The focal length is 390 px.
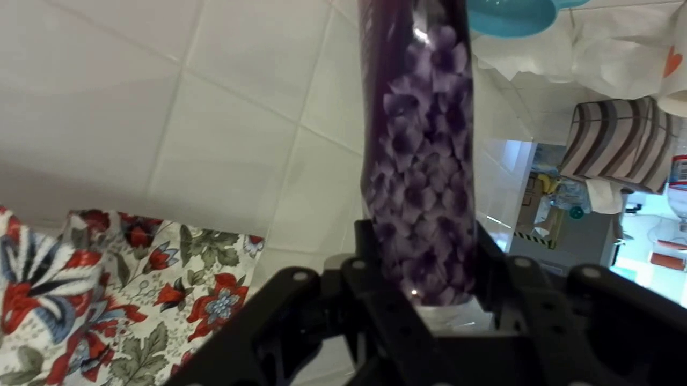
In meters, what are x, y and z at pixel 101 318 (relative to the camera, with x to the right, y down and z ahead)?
(-0.128, 0.064, 0.205)

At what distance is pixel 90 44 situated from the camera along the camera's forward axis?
218mm

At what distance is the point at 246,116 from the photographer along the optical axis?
0.305 metres

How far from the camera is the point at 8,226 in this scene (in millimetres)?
137

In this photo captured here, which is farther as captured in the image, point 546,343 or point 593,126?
point 593,126

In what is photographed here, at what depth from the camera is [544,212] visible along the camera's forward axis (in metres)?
2.096

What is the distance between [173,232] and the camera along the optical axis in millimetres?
226

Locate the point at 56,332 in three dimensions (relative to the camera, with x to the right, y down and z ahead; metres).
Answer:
(-0.101, 0.048, 0.137)

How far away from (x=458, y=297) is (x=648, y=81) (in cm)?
49.1

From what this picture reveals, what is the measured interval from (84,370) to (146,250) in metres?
0.065

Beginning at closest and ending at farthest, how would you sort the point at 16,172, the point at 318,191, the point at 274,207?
the point at 16,172
the point at 274,207
the point at 318,191

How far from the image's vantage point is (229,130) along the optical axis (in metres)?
0.295

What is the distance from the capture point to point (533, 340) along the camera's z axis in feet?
0.277

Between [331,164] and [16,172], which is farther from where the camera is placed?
[331,164]

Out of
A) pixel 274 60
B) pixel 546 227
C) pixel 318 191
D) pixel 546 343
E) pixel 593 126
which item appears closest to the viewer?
pixel 546 343

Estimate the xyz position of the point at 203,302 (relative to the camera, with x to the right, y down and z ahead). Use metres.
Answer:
(-0.089, 0.066, 0.244)

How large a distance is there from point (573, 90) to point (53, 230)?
26.96 inches

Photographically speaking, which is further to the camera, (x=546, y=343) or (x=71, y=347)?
(x=71, y=347)

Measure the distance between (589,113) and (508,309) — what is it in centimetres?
65.5

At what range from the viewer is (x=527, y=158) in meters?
0.938

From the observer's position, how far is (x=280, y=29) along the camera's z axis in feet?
1.029

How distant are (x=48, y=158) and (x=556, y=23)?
1.647 ft

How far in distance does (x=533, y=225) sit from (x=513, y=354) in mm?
2362
